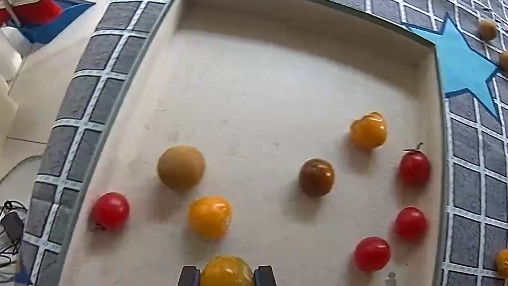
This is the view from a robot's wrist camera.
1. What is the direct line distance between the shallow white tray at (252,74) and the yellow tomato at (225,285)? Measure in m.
About 0.167 m
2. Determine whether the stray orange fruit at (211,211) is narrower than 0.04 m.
Yes
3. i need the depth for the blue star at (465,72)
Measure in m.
About 0.248 m
